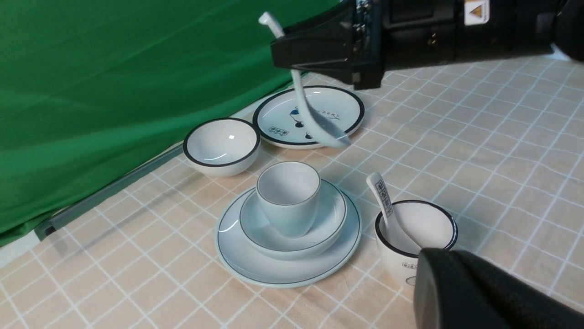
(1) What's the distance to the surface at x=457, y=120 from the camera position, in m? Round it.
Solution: 0.67 meters
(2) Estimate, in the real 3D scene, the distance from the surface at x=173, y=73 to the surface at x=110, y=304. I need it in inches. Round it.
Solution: 14 inches
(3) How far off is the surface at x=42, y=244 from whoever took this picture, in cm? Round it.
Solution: 56 centimeters
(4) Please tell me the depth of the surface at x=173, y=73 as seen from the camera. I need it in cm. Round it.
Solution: 67 centimeters
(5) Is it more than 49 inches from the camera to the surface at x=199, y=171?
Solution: no
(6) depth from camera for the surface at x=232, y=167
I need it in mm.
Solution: 574 millimeters
